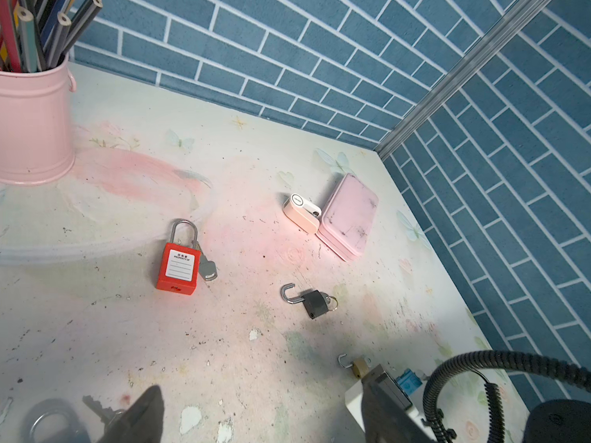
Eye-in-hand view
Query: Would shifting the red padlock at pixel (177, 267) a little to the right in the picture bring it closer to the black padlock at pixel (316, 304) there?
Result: yes
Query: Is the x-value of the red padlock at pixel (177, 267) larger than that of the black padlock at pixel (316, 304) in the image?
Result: no
